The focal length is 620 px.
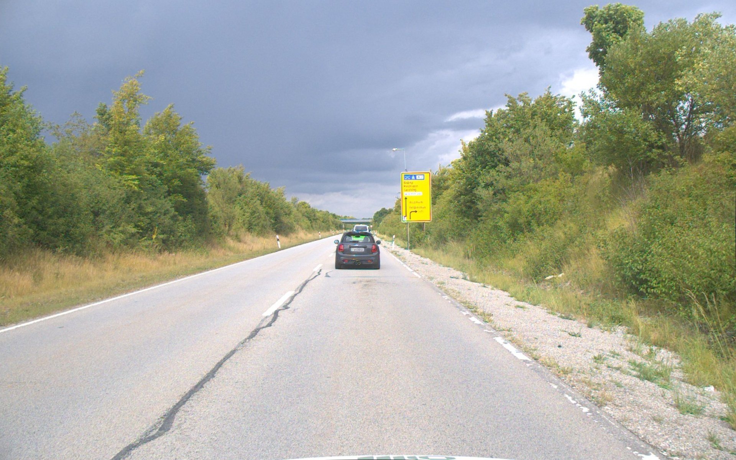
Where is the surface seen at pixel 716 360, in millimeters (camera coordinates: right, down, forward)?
(4459, 1672, 8067)

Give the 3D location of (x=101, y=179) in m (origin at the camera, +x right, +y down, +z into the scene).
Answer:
(-11.79, -1.93, 26.74)

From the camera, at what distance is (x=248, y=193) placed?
2451 inches

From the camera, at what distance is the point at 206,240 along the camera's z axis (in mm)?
39156

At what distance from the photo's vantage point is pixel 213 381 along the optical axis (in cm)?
614

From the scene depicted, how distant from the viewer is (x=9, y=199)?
16.1 m

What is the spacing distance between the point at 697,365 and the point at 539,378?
2.83m

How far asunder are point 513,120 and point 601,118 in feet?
46.5

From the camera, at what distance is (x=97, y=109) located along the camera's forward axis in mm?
32495

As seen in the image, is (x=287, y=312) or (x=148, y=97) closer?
(x=287, y=312)

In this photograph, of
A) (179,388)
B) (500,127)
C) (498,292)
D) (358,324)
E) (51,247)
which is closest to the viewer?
(179,388)

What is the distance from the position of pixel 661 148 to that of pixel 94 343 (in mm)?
18785

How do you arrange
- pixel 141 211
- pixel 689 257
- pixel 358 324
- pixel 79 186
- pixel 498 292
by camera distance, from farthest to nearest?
pixel 141 211, pixel 79 186, pixel 498 292, pixel 689 257, pixel 358 324

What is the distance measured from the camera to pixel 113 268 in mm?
20401

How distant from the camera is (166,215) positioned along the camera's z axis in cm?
3094

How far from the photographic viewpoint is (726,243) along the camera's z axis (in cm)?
948

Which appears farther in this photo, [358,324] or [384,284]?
[384,284]

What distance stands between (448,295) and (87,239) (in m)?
14.2

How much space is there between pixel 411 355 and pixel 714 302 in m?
5.88

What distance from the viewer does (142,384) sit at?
5.97 m

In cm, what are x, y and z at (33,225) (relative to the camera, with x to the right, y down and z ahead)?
(-1064, -1, 1931)

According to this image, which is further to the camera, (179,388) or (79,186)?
(79,186)

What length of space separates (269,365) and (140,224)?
22.8 meters
